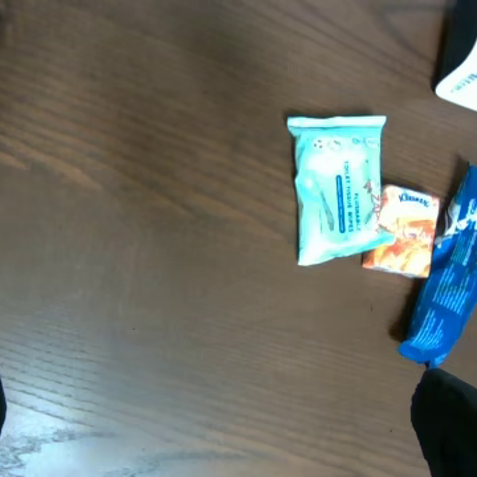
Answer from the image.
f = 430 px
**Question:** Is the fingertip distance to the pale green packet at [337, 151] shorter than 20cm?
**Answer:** No.

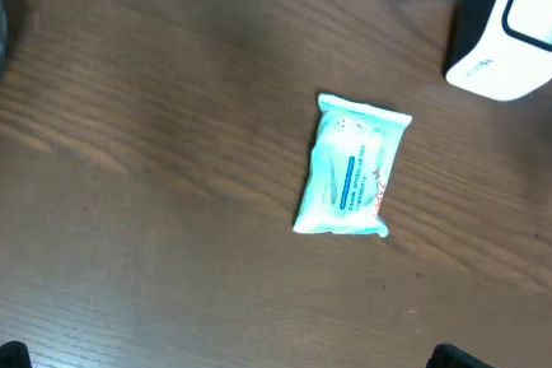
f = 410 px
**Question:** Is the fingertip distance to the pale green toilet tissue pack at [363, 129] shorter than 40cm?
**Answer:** Yes.

